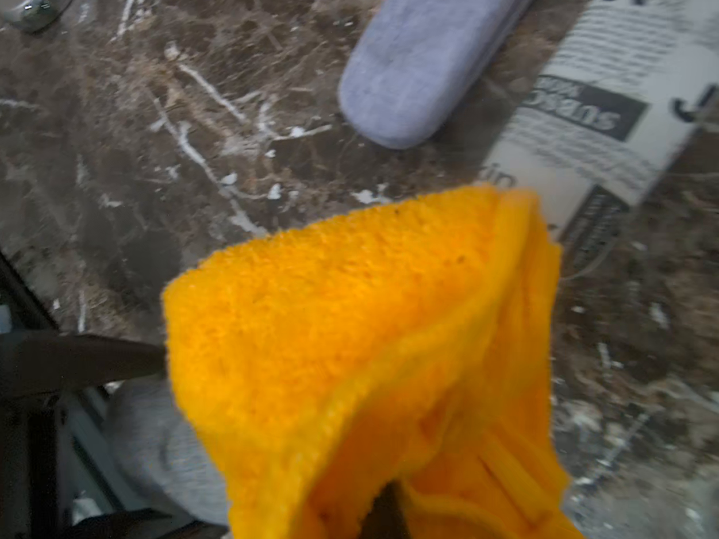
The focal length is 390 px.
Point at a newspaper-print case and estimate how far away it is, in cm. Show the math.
Location: (668, 50)
Opposite edges: (584, 8), (713, 105)
Apparent size = √((713 − 584)² + (105 − 8)²) = 161 px
Physical size ≈ 6.1 cm
Distance = focal length × physical size ÷ apparent size = 390 × 6.1 ÷ 161 = 14.8 cm
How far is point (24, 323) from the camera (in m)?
0.334
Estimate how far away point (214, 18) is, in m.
0.290
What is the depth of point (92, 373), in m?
0.143
